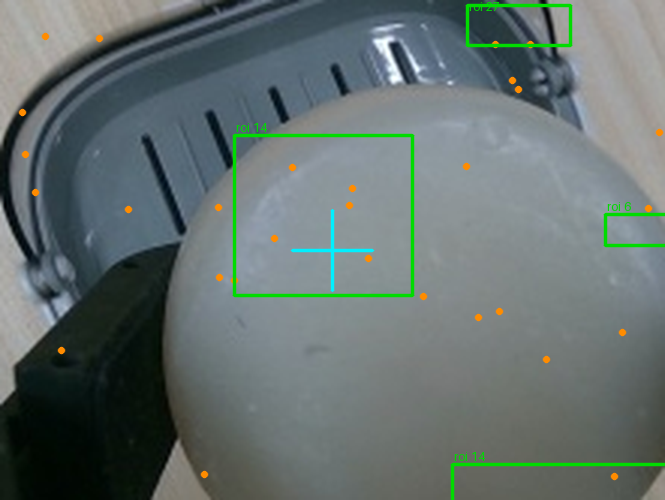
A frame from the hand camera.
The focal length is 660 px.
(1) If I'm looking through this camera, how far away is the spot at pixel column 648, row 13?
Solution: 7.9 in
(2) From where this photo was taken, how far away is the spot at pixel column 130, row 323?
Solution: 2.9 in
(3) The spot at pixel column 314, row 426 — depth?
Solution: 2.6 in
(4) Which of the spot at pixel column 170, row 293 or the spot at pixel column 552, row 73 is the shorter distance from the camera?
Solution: The spot at pixel column 170, row 293
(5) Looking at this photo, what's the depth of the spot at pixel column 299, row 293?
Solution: 2.6 in
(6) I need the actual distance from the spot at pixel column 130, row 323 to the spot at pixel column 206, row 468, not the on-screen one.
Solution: 0.7 in
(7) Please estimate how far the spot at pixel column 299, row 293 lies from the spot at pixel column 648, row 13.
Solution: 7.4 in
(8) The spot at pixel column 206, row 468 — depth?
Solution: 2.9 in
